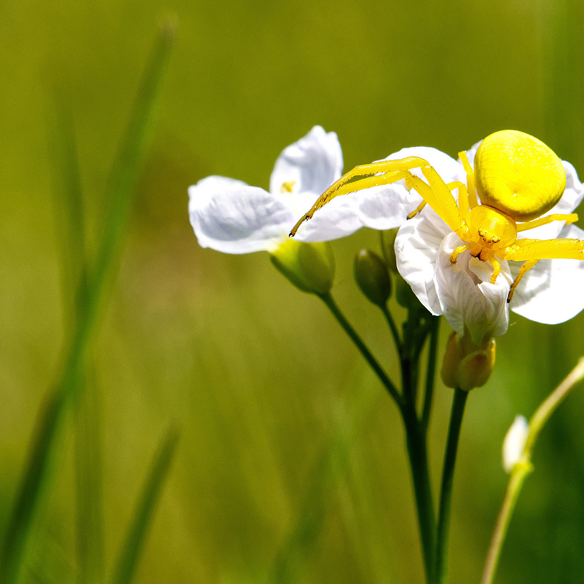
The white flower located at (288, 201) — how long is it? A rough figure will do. 15 millimeters
